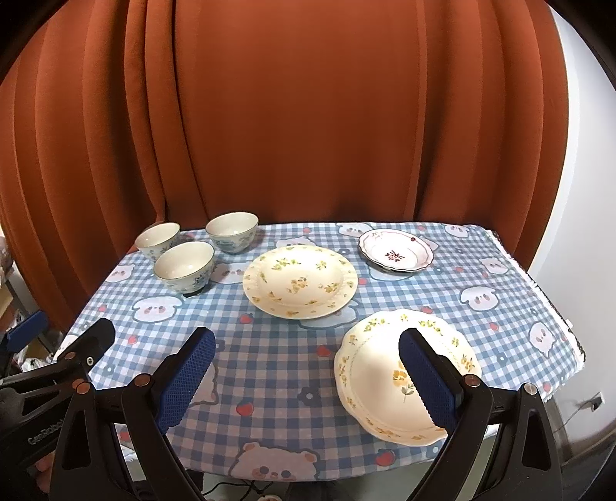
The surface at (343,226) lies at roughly 25.3 inches from the camera.
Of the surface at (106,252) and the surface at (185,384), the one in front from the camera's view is the surface at (185,384).
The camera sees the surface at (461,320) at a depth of 14.4 inches.
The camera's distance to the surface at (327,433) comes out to 9.1 inches.
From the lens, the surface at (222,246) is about 19.8 inches away.
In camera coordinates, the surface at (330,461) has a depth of 7.9 inches.
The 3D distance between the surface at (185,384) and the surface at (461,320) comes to 17.6 inches.
